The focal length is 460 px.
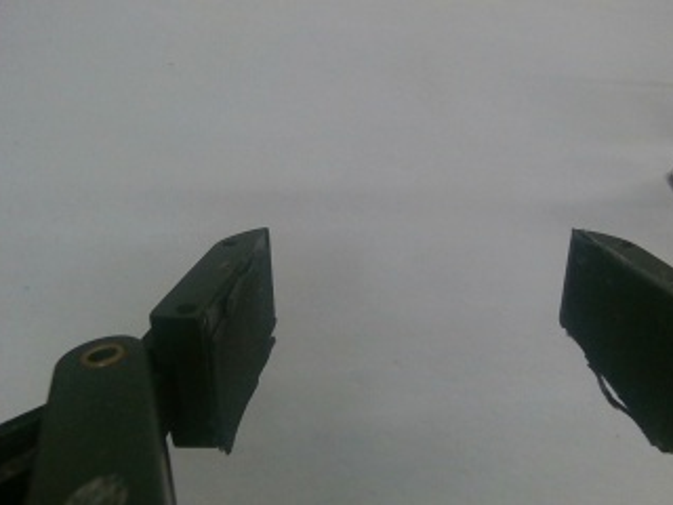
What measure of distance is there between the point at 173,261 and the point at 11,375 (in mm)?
54

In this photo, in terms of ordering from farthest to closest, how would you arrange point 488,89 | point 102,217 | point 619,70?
point 619,70 → point 488,89 → point 102,217

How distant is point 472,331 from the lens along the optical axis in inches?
6.08

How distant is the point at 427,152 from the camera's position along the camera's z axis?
204mm

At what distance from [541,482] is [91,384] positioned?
0.123m

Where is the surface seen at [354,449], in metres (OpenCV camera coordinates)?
(0.005, 0.056, 0.129)

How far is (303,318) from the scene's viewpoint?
151 millimetres

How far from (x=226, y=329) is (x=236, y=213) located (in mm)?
105

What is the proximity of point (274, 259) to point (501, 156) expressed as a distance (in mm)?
118

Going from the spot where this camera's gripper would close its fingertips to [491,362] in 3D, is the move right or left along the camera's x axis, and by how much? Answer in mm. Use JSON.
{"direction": "right", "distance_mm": 33}

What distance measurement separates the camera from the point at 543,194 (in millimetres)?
196

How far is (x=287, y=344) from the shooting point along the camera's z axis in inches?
5.74

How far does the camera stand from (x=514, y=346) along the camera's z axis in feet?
0.500

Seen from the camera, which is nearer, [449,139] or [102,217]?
[102,217]

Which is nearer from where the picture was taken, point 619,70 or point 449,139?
point 449,139

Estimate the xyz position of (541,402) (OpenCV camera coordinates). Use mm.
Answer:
(66, 48, 141)

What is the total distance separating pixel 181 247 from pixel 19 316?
50 mm

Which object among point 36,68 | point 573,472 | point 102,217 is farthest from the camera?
point 36,68

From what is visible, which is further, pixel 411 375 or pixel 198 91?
pixel 198 91

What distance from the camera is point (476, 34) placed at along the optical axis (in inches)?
10.47

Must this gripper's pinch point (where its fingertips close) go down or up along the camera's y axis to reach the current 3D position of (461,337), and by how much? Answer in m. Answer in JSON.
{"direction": "down", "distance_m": 0.027}

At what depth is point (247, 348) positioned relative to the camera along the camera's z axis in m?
0.083

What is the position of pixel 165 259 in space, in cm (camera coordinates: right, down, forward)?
(-5.8, 0.2, 15.9)

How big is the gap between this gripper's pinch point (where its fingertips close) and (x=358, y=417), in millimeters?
54

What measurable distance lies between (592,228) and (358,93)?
0.124 m

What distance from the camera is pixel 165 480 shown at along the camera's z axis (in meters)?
0.048

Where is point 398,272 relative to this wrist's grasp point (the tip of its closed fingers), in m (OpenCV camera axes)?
(0.004, 0.005, 0.055)
